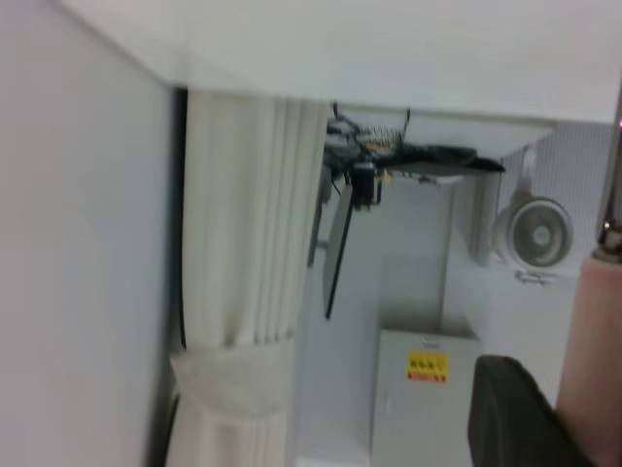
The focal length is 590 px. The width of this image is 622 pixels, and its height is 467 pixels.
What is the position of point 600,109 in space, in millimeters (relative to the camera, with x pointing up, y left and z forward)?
(135, -307, 623)

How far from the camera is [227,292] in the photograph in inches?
30.32

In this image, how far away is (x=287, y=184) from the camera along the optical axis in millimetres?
793

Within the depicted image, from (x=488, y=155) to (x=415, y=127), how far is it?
1.264 ft

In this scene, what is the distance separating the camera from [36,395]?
1.639 feet

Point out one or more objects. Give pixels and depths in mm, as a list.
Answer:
- pink handle (595, 351): 109 mm

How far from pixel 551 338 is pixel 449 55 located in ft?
9.593

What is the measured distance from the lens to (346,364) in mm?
3238

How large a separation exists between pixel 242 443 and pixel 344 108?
2.176 ft

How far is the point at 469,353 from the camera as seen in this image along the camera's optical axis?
3128mm

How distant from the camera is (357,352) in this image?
3226mm

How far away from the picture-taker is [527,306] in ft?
10.169

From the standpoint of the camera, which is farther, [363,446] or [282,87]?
[363,446]

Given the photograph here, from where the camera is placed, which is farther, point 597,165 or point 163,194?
point 597,165

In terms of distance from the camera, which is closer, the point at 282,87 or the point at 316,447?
the point at 282,87

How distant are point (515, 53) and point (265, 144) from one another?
14.06 inches

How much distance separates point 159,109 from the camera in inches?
27.85

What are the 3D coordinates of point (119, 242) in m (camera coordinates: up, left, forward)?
(-0.004, 0.199, 0.632)
